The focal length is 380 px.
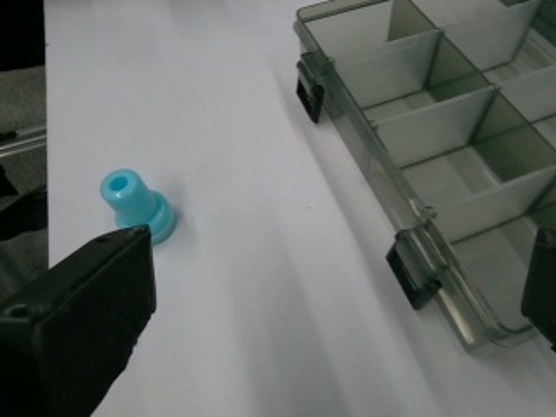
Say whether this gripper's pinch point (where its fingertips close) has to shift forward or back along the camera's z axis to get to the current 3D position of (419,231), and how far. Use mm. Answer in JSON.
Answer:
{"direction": "forward", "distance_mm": 31}

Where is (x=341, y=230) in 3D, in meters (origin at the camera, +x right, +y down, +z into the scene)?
(0.032, 0.011, 0.186)

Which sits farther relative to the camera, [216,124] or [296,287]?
[216,124]

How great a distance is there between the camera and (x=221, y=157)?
0.718 ft

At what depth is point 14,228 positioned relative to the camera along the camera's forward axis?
405mm

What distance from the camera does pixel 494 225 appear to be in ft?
0.569

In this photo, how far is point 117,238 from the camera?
82 mm

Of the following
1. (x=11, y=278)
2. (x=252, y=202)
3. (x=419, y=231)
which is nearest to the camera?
(x=419, y=231)

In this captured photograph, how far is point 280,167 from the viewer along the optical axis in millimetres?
210

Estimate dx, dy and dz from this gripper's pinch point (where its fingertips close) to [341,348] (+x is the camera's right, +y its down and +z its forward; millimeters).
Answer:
(11, 52, 45)

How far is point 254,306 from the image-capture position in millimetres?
171

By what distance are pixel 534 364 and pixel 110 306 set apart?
159 mm

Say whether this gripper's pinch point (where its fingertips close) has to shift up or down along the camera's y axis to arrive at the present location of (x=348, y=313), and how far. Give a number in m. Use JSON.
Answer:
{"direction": "down", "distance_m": 0.040}

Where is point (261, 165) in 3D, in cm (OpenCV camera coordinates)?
(-0.9, -2.4, 21.2)

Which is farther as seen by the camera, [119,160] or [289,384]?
[119,160]

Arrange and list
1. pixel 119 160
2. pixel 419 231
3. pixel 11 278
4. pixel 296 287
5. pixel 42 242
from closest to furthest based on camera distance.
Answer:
pixel 419 231 → pixel 296 287 → pixel 119 160 → pixel 11 278 → pixel 42 242

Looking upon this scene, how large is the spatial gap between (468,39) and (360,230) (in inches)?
4.98

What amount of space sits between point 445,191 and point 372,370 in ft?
0.316

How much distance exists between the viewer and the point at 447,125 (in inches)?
7.08

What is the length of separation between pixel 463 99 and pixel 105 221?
0.188 metres

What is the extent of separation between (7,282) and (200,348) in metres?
0.213

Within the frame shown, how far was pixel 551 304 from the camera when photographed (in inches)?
2.78

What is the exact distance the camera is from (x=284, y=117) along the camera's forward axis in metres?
0.230

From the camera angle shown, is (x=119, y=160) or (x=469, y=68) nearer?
(x=469, y=68)

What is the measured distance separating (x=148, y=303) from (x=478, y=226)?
0.147 metres

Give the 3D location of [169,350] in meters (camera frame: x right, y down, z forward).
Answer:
(-0.046, 0.061, 0.165)

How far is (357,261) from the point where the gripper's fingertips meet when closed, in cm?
7.0
